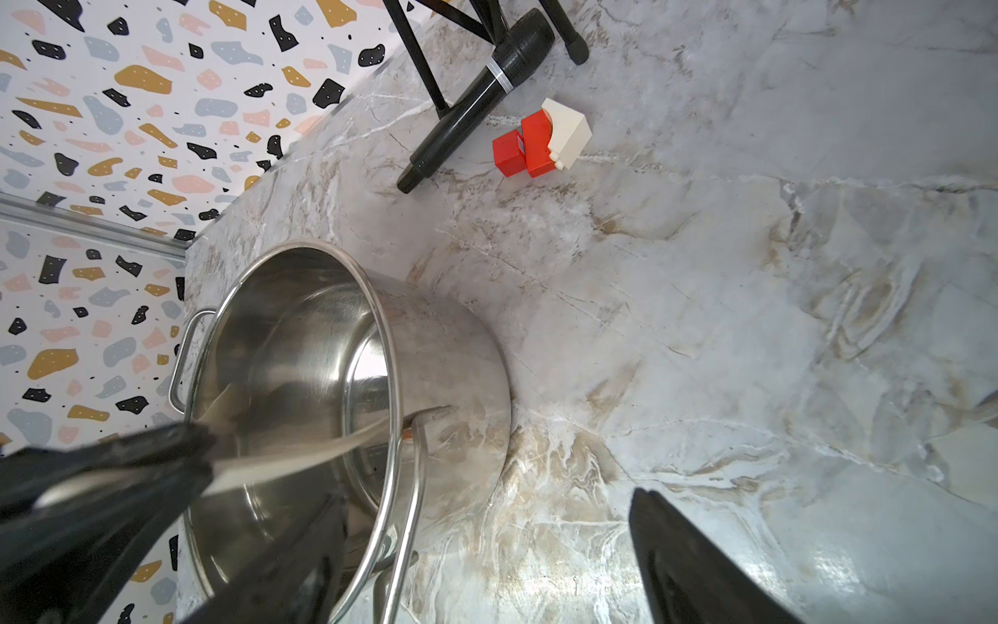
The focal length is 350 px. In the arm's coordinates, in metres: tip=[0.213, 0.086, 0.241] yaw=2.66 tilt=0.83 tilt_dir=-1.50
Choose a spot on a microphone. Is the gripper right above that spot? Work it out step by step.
Microphone: at (521, 50)
Going straight down, the gripper lands at: (632, 431)
Error right in the picture ≈ -0.073 m
Error up in the picture ≈ 0.349 m
Picture right, in the arm's axes = (cos(yaw), sin(yaw)) = (cos(2.66), sin(2.66)) = (-0.886, 0.463)
Picture up, in the arm's axes = (-sin(yaw), cos(yaw)) = (-0.463, -0.886)
Move = error right * picture right + error up * picture up = -0.073 * (-0.886, 0.463) + 0.349 * (-0.463, -0.886) = (-0.097, -0.343) m
New position = tip + move = (0.213, 0.086) + (-0.097, -0.343) = (0.116, -0.257) m
Length of the move = sqrt((-0.097)^2 + (-0.343)^2) = 0.356 m
Lined up (within 0.02 m)? 0.356 >= 0.02, so no
